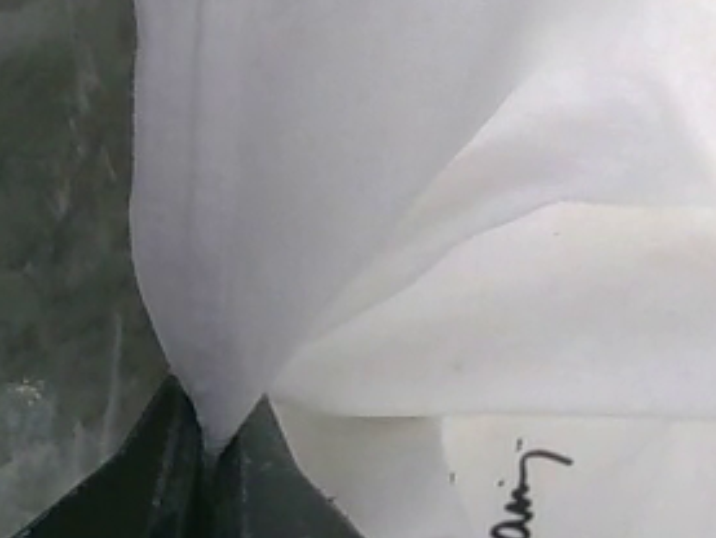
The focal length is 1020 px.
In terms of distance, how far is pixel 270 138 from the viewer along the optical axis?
0.526 ft

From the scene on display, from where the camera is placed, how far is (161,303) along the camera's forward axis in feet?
0.511

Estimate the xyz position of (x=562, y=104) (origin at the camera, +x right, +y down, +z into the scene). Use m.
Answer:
(0.036, -0.029, 0.185)

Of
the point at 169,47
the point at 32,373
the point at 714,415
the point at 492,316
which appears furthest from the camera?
the point at 714,415

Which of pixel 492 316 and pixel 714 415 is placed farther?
pixel 714 415

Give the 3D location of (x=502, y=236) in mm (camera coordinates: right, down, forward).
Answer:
(27, -6, 197)

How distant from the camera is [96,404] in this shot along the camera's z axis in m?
0.182

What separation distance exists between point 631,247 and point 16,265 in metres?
0.120

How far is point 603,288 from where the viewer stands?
0.206 metres

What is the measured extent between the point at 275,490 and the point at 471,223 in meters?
0.097

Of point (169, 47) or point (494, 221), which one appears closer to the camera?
point (169, 47)

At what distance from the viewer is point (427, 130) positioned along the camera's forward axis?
0.564 feet

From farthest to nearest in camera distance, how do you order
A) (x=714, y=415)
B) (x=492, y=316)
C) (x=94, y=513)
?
(x=714, y=415) → (x=492, y=316) → (x=94, y=513)

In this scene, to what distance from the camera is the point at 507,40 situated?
17.2 centimetres

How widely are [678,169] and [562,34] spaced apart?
0.041 meters

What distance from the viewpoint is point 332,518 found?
9.3cm

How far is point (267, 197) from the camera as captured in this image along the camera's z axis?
0.162 m

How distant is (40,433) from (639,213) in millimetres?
125

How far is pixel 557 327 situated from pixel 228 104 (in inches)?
3.25

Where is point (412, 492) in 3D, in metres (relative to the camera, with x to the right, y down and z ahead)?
(0.011, 0.047, 0.214)

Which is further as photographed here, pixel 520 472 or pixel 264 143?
pixel 520 472

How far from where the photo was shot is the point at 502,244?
19.7 centimetres
